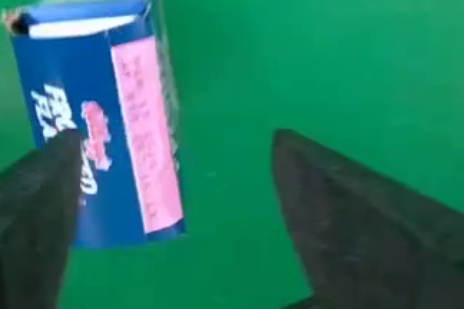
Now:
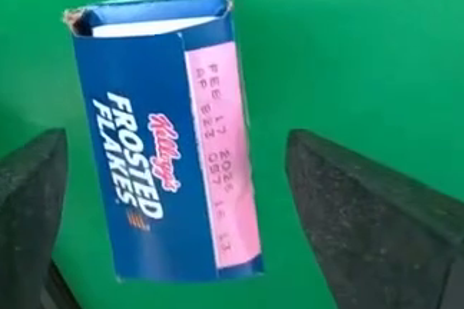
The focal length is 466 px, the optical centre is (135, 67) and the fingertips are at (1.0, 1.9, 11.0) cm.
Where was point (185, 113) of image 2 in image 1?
[113, 101]
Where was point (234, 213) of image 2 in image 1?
[158, 185]
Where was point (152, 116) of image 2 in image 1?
[85, 104]
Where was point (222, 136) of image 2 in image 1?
[146, 119]
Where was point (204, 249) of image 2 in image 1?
[133, 217]
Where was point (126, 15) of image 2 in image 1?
[59, 14]
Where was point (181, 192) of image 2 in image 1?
[111, 169]
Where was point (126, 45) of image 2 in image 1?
[60, 44]
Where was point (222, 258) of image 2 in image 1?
[149, 223]
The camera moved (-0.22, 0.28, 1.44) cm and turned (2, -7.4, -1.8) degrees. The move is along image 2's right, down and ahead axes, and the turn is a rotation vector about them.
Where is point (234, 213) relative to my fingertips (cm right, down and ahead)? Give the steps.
In image 1: (158, 185)
Lens distortion: small
With the camera's turn undone = (158, 185) rotated by (-2, 7.4, 1.8) degrees = (215, 206)
Parallax in x = 215 - 234 = -19 px
Pixels from centre = 215 - 135 = 80 px
Depth = (focal length * move right - pixels from centre * move ahead) / parallax = (466 * (-0.22) - 80 * 1.44) / (-19) = (-102.52 - 115.2) / (-19) = -217.72 / (-19) = 11.5 cm
Right of the camera = (x - centre x) * depth / focal length = (234 - 135) * 11.5 / 466 = 2.4 cm
Down from the camera = (y - centre y) * depth / focal length = (213 - 67) * 11.5 / 466 = 3.6 cm
From the fingertips = (right, down, depth) - fingertips = (2.4, 3.6, 11.5) - (1.0, 1.9, 11.0) = (1.4, 1.7, 0.5) cm
Between the fingers? no
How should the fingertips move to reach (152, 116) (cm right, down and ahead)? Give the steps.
In image 1: (85, 104)
Lens distortion: small
With the camera's turn undone = (85, 104) rotated by (-2, 7.4, 1.8) degrees = (144, 120)
Parallax in x = 144 - 152 = -8 px, too small to triangulate
Estimated depth ~ 11.0 cm
Right of the camera = (x - centre x) * depth / focal length = (152 - 135) * 11.0 / 466 = 0.4 cm
Down from the camera = (y - centre y) * depth / focal length = (116 - 67) * 11.0 / 466 = 1.2 cm
From the fingertips = (right, down, depth) - fingertips = (0.4, 1.2, 11.0) - (1.0, 1.9, 11.0) = (-0.6, -0.7, 0.0) cm
Between the fingers? yes
